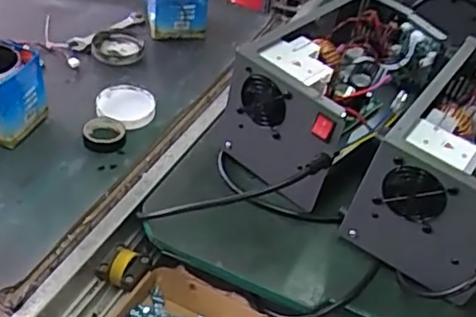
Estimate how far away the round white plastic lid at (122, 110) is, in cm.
91.2
